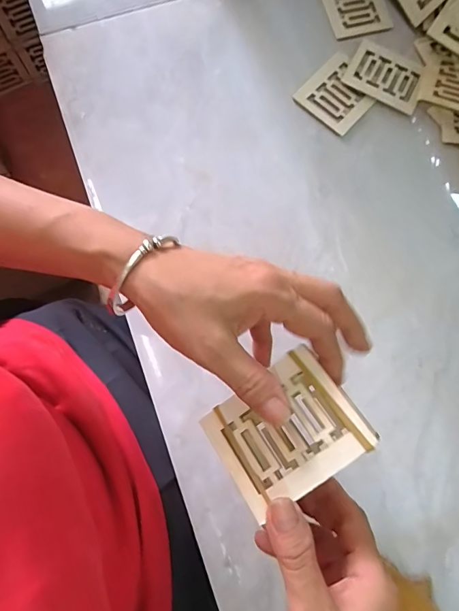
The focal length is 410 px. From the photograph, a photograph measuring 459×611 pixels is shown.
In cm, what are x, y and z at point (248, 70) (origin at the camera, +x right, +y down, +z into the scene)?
(2.0, -24.7, 43.4)

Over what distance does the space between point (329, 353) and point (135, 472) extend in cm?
19.9

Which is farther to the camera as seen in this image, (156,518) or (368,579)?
(156,518)

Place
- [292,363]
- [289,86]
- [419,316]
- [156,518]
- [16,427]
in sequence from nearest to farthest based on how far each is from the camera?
[16,427] → [292,363] → [156,518] → [419,316] → [289,86]

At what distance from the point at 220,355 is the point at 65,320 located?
257 mm

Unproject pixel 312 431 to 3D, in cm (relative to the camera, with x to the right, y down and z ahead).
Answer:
(4.7, 7.1, 23.4)

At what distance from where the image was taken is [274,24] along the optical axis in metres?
0.449

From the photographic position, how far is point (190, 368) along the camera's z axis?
1.190ft

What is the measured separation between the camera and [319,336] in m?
0.233

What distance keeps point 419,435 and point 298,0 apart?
1.527ft

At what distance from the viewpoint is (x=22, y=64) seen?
646 millimetres

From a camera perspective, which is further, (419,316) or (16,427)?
(419,316)

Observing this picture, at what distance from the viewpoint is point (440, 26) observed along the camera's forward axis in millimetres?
408

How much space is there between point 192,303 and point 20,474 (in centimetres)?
11.6

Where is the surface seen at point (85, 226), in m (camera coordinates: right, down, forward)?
(-0.079, -0.043, 0.226)

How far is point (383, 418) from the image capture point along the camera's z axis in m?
0.362

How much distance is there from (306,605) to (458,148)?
1.388 ft

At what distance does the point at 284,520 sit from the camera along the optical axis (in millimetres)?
217

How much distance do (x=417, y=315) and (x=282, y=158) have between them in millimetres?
203

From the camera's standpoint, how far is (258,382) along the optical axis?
22.1 cm

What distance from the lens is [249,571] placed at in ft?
1.101

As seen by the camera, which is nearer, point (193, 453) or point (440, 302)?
point (193, 453)

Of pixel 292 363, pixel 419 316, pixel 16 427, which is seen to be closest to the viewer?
pixel 16 427
